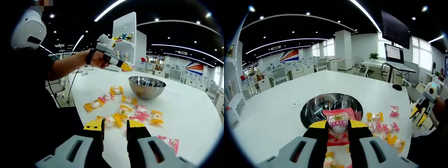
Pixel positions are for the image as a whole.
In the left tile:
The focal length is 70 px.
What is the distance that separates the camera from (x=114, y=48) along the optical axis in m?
1.490

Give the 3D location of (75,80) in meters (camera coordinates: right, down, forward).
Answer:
(-0.375, -0.038, 0.617)

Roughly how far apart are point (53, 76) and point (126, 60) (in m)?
1.235

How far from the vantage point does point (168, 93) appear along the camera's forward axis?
42.2 cm

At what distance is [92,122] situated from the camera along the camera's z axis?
86 millimetres

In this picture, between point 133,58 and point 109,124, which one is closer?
point 109,124

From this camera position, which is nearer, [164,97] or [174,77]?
[164,97]

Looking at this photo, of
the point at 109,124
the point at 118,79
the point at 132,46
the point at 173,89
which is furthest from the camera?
the point at 132,46

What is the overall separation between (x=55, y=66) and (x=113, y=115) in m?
0.347

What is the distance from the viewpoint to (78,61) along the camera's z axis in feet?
0.962

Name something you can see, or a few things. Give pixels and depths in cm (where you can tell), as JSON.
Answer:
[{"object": "steel bowl", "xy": [146, 87], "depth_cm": 26.9}, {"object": "loose marshmallows", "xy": [123, 112], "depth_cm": 22.6}, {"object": "pink packet", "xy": [170, 142]}, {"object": "table", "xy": [196, 112]}]

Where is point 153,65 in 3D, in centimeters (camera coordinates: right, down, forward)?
(137.9, -67.2, 233.1)

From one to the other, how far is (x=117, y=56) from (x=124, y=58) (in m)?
0.197

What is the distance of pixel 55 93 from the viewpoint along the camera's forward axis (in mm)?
1087

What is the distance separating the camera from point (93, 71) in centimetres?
114.7

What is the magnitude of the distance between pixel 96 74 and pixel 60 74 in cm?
59.6

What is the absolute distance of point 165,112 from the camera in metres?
0.233

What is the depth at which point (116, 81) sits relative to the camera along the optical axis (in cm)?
63.4
